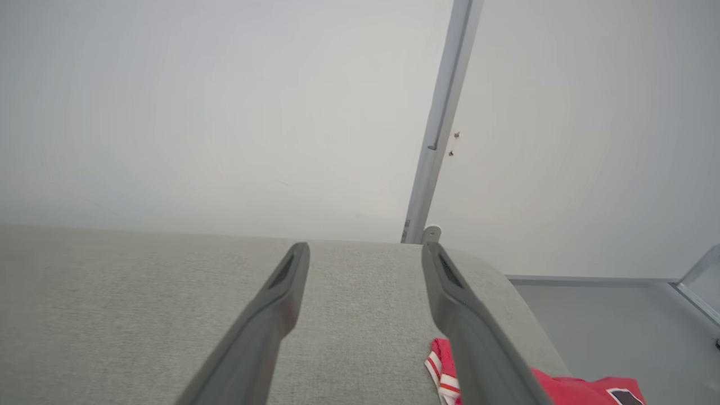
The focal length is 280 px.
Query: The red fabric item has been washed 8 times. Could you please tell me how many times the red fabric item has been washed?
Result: The red fabric item has been washed 8 times.
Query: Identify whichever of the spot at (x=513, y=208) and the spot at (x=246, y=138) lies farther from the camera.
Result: the spot at (x=513, y=208)
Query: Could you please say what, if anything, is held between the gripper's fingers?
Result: The gripper isn't holding anything between its fingers.
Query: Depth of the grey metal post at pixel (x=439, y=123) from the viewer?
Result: 53.7 cm
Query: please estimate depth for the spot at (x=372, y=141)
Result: 52.5 cm
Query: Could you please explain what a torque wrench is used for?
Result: A torque wrench is used to tighten a nut or bolt to a specific torque.
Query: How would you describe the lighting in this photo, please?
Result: Soft, even and fairly bright.
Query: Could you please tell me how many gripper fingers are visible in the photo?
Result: There are two gripper fingers visible.
